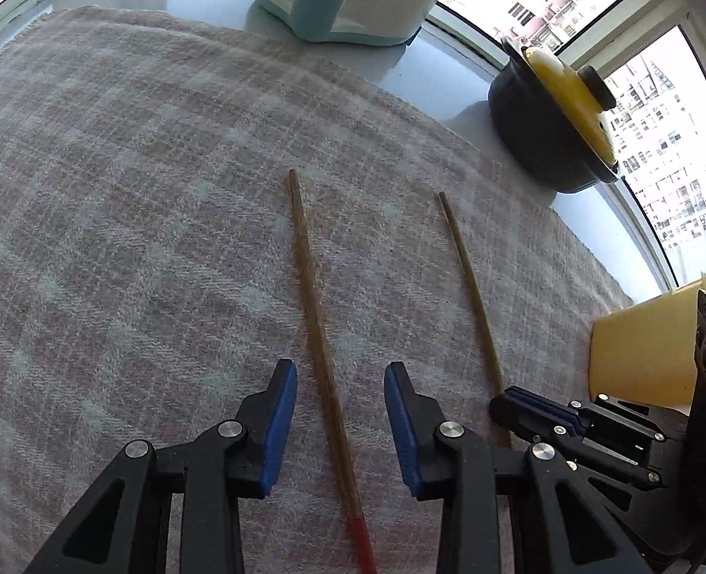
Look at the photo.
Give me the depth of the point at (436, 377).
158 millimetres

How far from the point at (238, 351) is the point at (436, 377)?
100 millimetres

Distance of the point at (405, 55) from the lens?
243 millimetres

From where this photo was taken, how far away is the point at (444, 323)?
168 millimetres

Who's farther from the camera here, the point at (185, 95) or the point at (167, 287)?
the point at (185, 95)

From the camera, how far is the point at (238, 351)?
124 millimetres

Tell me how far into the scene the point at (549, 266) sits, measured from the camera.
228 millimetres

